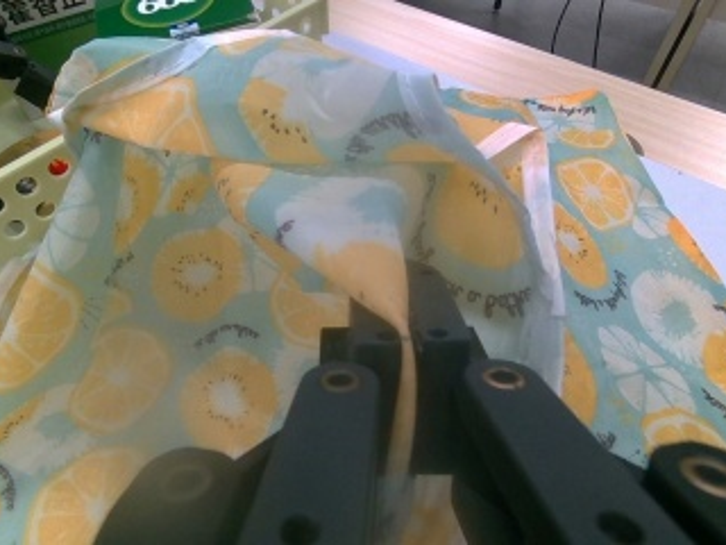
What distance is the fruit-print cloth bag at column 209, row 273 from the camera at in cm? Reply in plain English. That's 17.7 cm.
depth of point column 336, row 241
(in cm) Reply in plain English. It's 10.1 cm away.
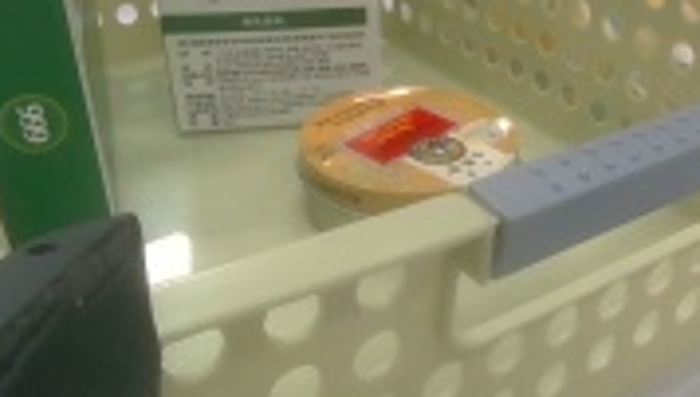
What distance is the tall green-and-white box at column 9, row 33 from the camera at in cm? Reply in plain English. That's 21.9 cm.
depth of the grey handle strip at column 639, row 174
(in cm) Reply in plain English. It's 13.6 cm away.
